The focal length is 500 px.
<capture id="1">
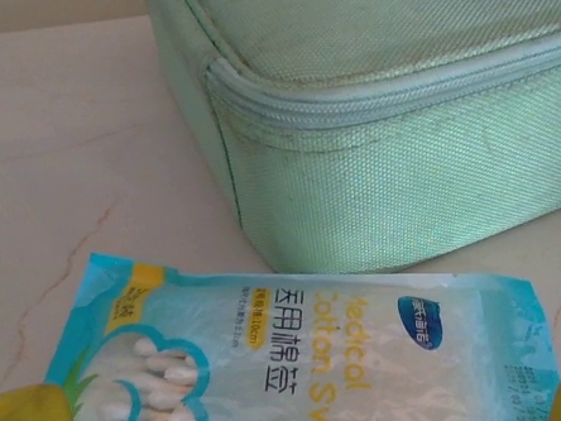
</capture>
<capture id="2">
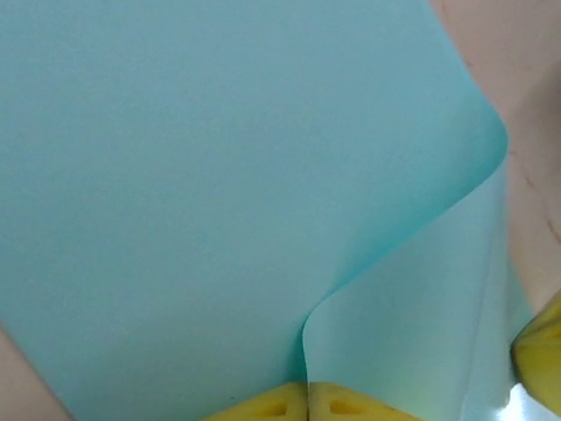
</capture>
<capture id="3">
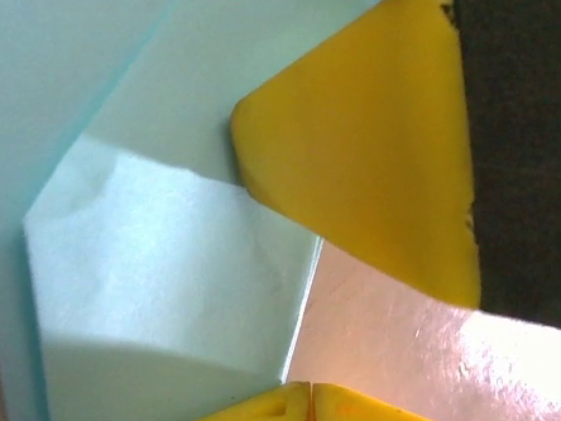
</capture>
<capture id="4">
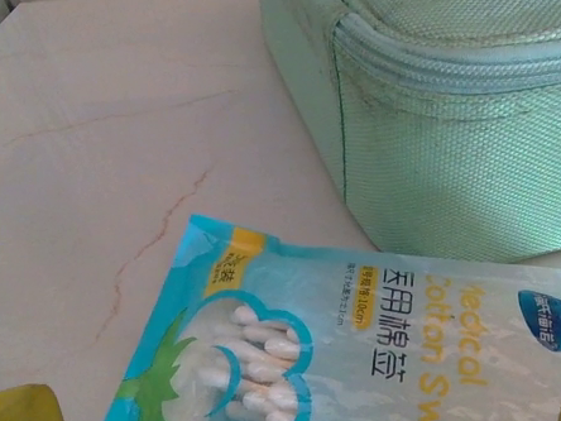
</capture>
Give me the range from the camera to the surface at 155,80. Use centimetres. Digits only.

30.3

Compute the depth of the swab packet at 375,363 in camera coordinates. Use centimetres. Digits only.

14.9

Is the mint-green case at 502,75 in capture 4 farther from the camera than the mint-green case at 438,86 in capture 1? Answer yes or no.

no

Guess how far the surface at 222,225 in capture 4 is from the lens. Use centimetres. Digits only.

19.9

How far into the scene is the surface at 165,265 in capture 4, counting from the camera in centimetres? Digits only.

20.1

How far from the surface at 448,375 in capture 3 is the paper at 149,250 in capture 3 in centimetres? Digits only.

8.8

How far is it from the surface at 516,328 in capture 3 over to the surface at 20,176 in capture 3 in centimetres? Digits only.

13.4

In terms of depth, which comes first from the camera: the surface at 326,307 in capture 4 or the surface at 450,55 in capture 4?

surface at 450,55 in capture 4

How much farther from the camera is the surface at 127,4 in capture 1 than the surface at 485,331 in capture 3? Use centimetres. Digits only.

28.6

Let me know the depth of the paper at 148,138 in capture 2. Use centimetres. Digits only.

8.2

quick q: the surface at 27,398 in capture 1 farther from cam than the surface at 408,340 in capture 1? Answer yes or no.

no

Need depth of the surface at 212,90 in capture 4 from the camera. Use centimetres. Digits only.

28.6

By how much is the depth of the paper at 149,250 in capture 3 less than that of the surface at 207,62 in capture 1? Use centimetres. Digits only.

10.0

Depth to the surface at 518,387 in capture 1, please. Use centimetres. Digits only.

15.7

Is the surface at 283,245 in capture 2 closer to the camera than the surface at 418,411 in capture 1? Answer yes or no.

yes

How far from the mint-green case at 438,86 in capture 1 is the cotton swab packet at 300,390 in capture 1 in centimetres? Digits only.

10.2

